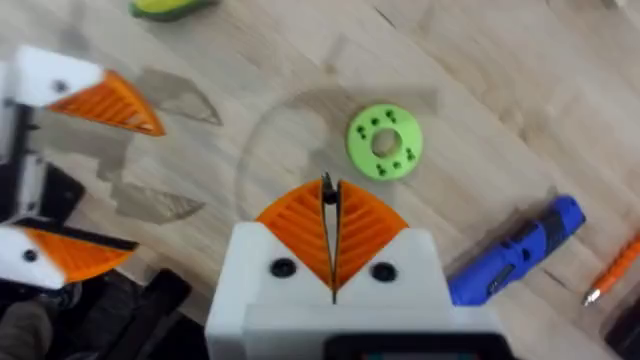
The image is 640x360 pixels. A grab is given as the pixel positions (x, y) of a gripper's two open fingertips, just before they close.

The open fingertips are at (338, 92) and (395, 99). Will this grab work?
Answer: No

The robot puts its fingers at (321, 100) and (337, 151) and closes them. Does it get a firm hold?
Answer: No

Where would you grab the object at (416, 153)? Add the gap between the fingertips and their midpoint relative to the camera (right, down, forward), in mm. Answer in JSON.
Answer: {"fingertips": [[360, 179], [382, 140]], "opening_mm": 55, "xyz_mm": [57, -18, 450]}

